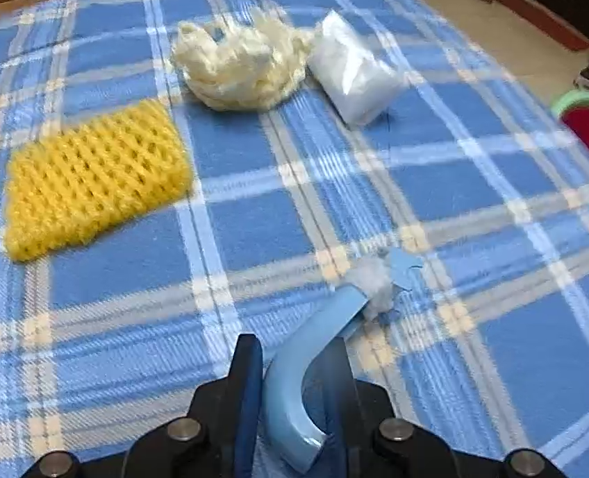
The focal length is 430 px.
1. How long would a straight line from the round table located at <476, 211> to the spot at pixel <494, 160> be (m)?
0.046 m
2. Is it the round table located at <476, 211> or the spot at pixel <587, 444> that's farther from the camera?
The round table located at <476, 211>
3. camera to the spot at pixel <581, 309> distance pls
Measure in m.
0.162 m
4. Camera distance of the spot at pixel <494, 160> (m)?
0.214 m
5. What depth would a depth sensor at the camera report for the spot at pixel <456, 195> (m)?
0.193 m
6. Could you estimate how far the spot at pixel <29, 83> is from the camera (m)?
0.210 m
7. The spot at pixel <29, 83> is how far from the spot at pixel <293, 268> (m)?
0.199 m
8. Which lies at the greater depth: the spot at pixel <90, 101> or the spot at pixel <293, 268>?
The spot at pixel <90, 101>
